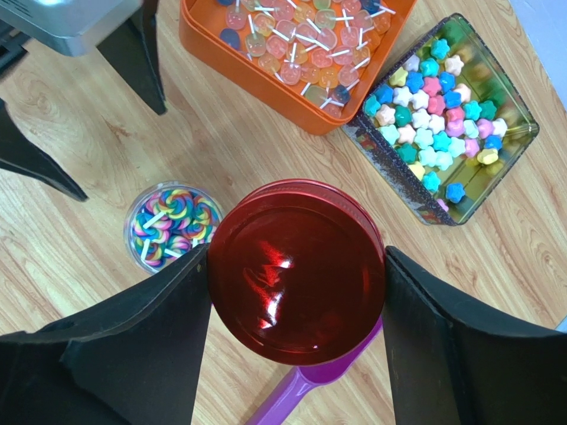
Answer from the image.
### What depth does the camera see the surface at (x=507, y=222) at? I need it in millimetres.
Approx. 483 millimetres

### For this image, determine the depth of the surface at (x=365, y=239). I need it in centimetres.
Approx. 12.1 centimetres

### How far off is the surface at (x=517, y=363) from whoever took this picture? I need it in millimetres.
Approx. 51 millimetres

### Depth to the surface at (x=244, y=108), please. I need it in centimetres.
Approx. 38.8 centimetres

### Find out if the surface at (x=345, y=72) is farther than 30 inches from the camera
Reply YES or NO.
NO

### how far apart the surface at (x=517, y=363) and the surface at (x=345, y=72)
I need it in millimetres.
Approx. 398 millimetres

